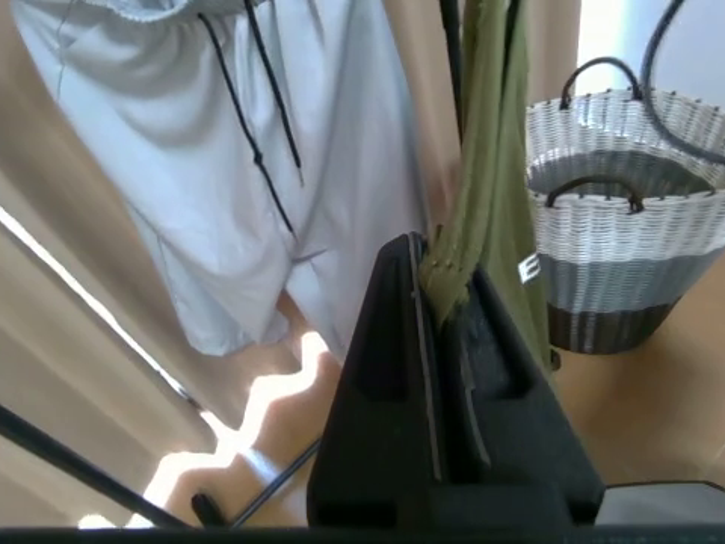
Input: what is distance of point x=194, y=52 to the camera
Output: Roughly 0.420 metres.
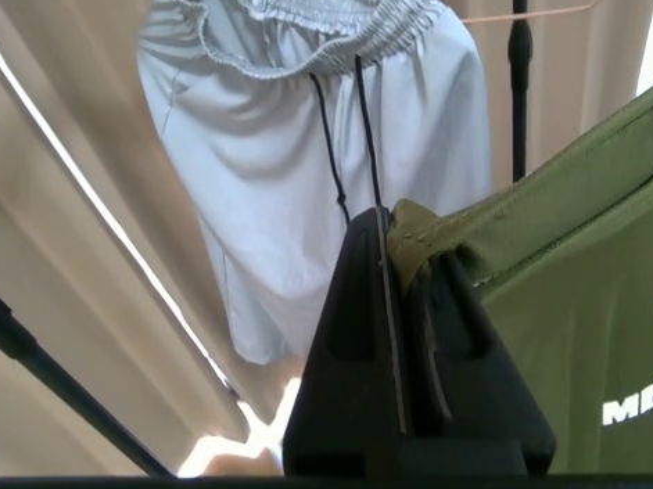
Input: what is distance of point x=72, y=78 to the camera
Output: Roughly 0.593 metres.
